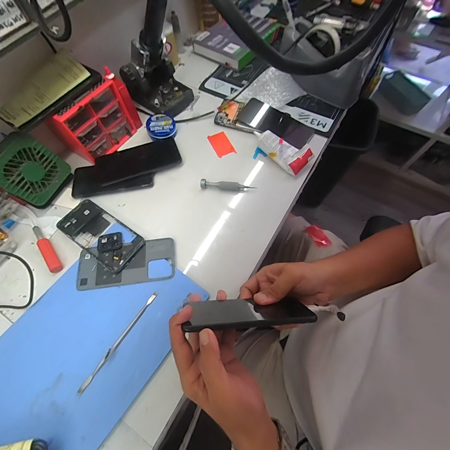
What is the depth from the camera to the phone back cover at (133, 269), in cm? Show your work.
Opposite edges: (77, 271), (175, 258)
Physical span parallel to the image plane ~ 16.8 cm
Span in pixels = sqrt((175 - 77)**2 + (271 - 258)**2) = 99 px
Focal length ~ 230 px
Distance from the camera = focal length * physical span / span in pixels = 230 * 16.8 / 99 = 39.0 cm
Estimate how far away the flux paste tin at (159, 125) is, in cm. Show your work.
Opposite edges: (145, 127), (176, 127)
Physical span parallel to the image plane ~ 6.8 cm
Span in pixels = 176 - 145 = 31 px
Distance from the camera = focal length * physical span / span in pixels = 230 * 6.8 / 31 = 50.5 cm
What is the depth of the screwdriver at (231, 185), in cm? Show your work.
Opposite edges: (199, 183), (256, 188)
Physical span parallel to the image plane ~ 11.0 cm
Span in pixels = sqrt((256 - 199)**2 + (188 - 183)**2) = 57 px
Distance from the camera = focal length * physical span / span in pixels = 230 * 11.0 / 57 = 44.4 cm
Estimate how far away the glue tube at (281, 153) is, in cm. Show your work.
Opposite edges: (257, 133), (301, 170)
Physical span parallel to the image plane ~ 11.7 cm
Span in pixels = sqrt((301 - 257)**2 + (170 - 133)**2) = 57 px
Distance from the camera = focal length * physical span / span in pixels = 230 * 11.7 / 57 = 47.2 cm
